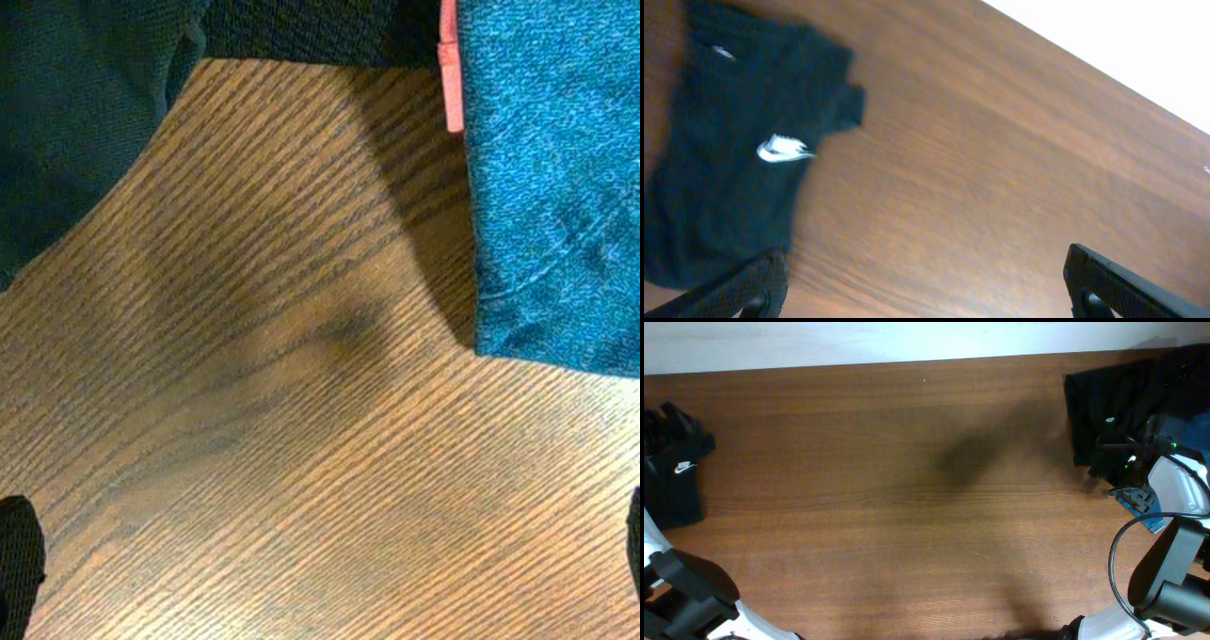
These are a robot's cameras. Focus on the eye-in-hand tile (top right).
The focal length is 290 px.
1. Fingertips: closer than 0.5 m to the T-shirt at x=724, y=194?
yes
